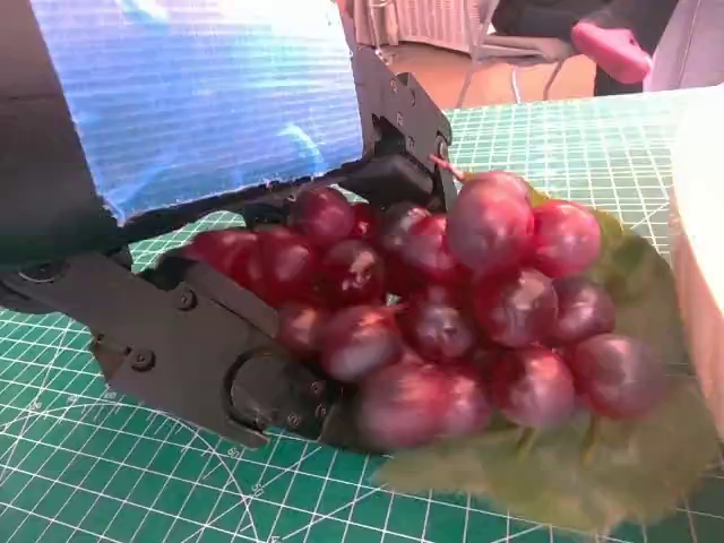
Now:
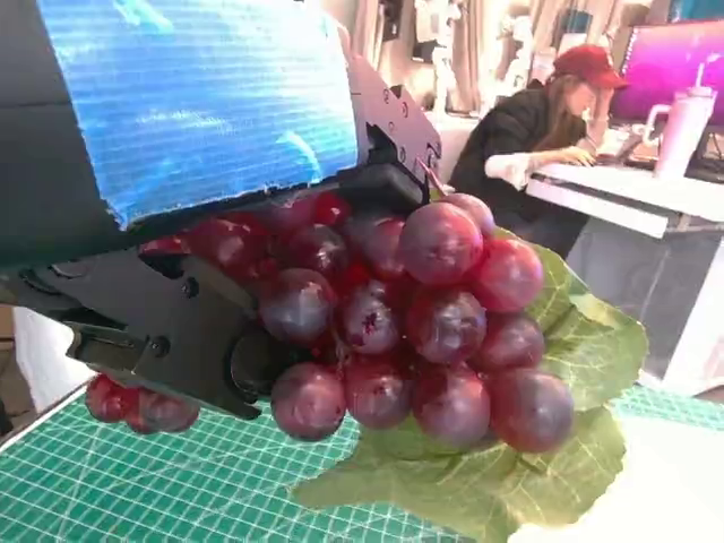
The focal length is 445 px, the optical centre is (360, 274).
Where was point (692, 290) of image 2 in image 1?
out of view
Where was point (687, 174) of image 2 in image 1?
out of view
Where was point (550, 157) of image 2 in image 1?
out of view
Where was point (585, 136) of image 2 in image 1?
out of view
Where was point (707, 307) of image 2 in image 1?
out of view
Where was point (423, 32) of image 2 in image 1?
out of view
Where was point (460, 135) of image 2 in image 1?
out of view
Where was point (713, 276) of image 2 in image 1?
out of view
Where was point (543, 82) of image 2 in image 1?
out of view
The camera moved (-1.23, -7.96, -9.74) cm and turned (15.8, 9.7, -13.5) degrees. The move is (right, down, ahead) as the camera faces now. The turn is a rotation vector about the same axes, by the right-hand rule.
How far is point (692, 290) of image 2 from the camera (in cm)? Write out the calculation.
Same point in image 1: out of view, so can't triangulate
Depth ≈ 131.4 cm
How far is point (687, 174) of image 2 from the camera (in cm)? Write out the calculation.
Same point in image 1: out of view, so can't triangulate
Depth ≈ 140.4 cm
